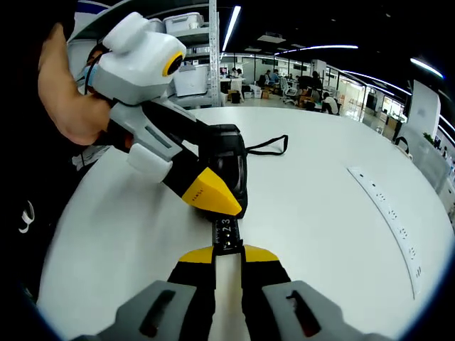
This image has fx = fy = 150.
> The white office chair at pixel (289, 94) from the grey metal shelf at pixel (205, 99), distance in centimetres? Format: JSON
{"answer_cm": 395.8}
